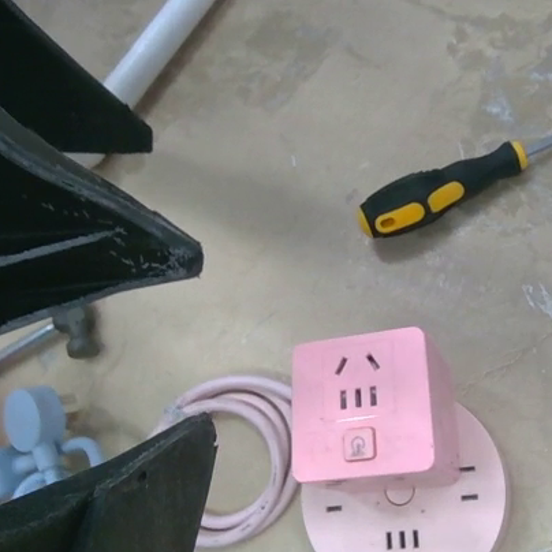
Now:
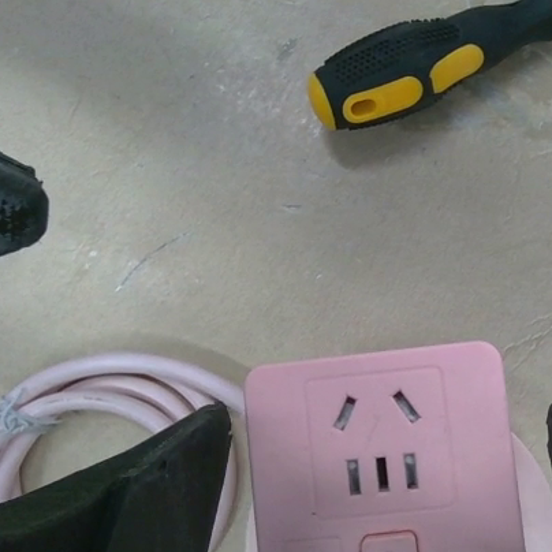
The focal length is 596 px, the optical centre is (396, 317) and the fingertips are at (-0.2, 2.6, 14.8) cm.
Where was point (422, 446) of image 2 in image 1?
[380, 382]
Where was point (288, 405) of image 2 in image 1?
[313, 362]
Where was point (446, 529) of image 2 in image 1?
[389, 426]
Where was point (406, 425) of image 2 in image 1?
[372, 372]
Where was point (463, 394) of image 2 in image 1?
[403, 354]
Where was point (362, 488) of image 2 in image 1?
[347, 405]
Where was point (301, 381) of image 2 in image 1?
[320, 350]
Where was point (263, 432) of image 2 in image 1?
[299, 377]
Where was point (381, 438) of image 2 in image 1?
[358, 379]
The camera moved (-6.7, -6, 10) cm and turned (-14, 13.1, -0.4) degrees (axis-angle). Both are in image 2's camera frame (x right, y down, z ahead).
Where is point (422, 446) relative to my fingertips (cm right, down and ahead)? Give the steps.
Match in image 1: (380, 382)
Lens distortion: small
Corrected for the turn = (380, 382) rotated by (14, -13.1, 0.4) degrees = (239, 234)
Parallax in y = 234 - 446 = -212 px
Pixels from centre = 234 - 317 = -83 px
Depth = (focal length × move down - pixels from centre × move ahead) / parallax = (596 × (-6) - (-83) × 10) / (-212) = (-3576 - (-830)) / (-212) = -2746 / (-212) = 13.0 cm
Right of the camera = (x - centre x) × depth / focal length = (422 - 396) × 13.0 / 596 = 0.6 cm
Down from the camera = (y - centre y) × depth / focal length = (446 - 317) × 13.0 / 596 = 2.8 cm
Offset = (right, down, depth) - fingertips = (0.6, 2.8, 13.0) - (-0.2, 2.6, 14.8) = (0.8, 0.2, -1.8) cm
Between the fingers? maybe
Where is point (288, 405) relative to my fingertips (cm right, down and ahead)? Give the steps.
Match in image 1: (313, 362)
Lens distortion: small
Corrected for the turn = (313, 362) rotated by (14, -13.1, 0.4) degrees = (164, 212)
Parallax in y = 212 - 405 = -193 px
Pixels from centre = 212 - 317 = -105 px
Depth = (focal length × move down - pixels from centre × move ahead) / parallax = (596 × (-6) - (-105) × 10) / (-193) = (-3576 - (-1050)) / (-193) = -2526 / (-193) = 13.1 cm
Right of the camera = (x - centre x) × depth / focal length = (288 - 396) × 13.1 / 596 = -2.4 cm
Down from the camera = (y - centre y) × depth / focal length = (405 - 317) × 13.1 / 596 = 1.9 cm
Offset = (right, down, depth) - fingertips = (-2.4, 1.9, 13.1) - (-0.2, 2.6, 14.8) = (-2.2, -0.7, -1.7) cm
Between the fingers? maybe
